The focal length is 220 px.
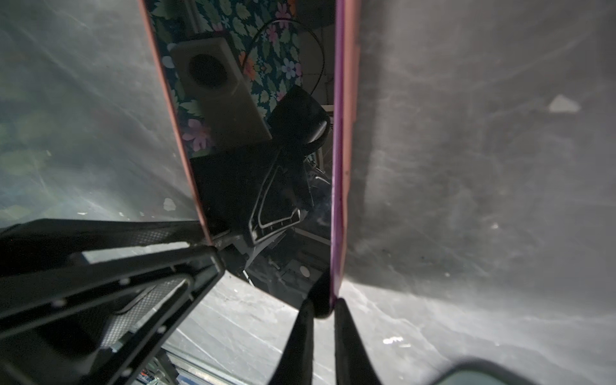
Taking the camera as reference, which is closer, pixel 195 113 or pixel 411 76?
pixel 411 76

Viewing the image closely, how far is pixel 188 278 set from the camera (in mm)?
91

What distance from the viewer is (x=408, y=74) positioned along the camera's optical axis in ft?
0.209

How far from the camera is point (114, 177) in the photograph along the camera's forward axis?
14.9cm

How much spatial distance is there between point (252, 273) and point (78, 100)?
14.0cm

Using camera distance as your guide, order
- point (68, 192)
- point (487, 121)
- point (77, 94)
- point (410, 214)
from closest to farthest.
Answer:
point (487, 121) → point (410, 214) → point (77, 94) → point (68, 192)

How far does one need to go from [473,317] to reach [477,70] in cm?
9.1

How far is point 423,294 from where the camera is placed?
9.6 centimetres

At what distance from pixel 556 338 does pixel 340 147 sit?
0.352 feet

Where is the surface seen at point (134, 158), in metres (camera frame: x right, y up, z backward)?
(-0.114, 0.017, -0.131)

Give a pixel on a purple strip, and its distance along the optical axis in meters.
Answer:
(337,133), 0.073 meters

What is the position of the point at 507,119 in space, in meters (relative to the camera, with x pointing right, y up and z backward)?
(0.052, 0.018, -0.060)

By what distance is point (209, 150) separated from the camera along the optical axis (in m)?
0.093

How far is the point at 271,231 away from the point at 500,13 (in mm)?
102

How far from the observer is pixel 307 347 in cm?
6.6

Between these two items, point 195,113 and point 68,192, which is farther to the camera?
point 68,192

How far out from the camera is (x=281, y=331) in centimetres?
7.3

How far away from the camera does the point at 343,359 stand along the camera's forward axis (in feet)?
0.202
